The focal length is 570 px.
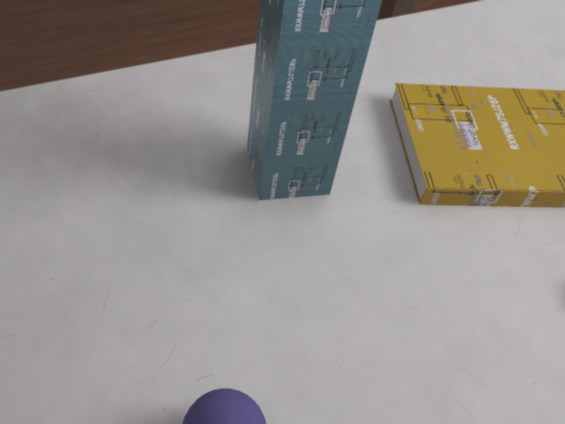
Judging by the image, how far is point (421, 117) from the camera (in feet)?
2.001

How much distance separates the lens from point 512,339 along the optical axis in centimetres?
47.8

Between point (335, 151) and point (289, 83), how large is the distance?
9.4 cm

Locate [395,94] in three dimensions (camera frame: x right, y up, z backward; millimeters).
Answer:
(127, 132, -646)

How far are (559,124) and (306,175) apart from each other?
0.991ft

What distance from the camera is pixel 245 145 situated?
58.8 centimetres

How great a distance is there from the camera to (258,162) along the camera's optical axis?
528 mm

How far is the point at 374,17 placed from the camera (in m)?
0.409

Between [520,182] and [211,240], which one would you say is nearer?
[211,240]

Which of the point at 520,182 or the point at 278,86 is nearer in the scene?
the point at 278,86

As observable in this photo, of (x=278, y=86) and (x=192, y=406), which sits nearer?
(x=192, y=406)

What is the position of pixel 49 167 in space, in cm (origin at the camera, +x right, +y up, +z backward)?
(-22.3, 4.2, -53.9)

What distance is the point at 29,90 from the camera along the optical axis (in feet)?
1.984

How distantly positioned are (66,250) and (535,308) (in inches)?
16.02

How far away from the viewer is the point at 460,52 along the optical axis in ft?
2.426

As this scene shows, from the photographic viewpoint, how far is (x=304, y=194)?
1.802 ft

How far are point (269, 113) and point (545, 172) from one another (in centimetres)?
29.8
